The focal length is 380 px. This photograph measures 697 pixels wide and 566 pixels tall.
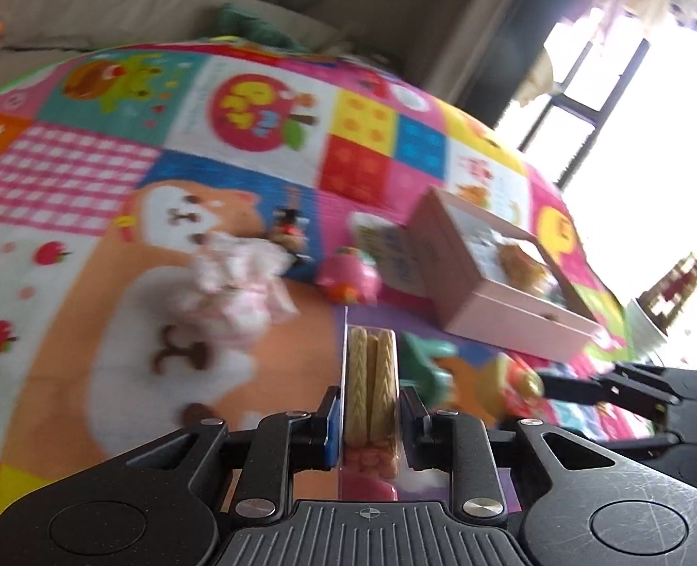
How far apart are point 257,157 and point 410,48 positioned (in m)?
0.864

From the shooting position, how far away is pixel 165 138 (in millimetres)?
406

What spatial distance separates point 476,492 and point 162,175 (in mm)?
402

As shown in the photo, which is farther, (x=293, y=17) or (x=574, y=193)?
(x=574, y=193)

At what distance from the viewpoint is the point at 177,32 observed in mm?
877

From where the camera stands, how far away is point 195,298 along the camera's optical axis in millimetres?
226

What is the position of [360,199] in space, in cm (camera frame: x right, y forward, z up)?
(1.5, 50.4, 11.1)

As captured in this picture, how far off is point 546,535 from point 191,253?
0.968 ft

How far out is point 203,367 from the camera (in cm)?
21.6

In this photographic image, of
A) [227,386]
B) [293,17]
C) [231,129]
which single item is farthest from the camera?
[293,17]

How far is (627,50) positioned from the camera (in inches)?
75.44

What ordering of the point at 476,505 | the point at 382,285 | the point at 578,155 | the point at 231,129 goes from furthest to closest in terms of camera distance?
the point at 578,155 → the point at 231,129 → the point at 382,285 → the point at 476,505

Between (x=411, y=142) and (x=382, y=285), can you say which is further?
(x=411, y=142)

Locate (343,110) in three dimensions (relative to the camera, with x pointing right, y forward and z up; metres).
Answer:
(-0.009, 0.519, 0.250)

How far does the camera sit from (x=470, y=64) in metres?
0.845

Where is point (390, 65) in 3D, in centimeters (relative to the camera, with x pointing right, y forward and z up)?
(12.2, 106.1, 67.9)

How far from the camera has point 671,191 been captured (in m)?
1.735

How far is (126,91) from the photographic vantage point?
39.2 cm

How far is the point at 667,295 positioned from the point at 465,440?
1.867m

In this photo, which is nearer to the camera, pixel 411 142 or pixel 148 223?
pixel 148 223

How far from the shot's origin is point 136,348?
20.3 cm

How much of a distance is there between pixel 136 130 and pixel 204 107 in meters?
0.092

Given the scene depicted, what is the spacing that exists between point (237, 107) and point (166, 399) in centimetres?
39.7
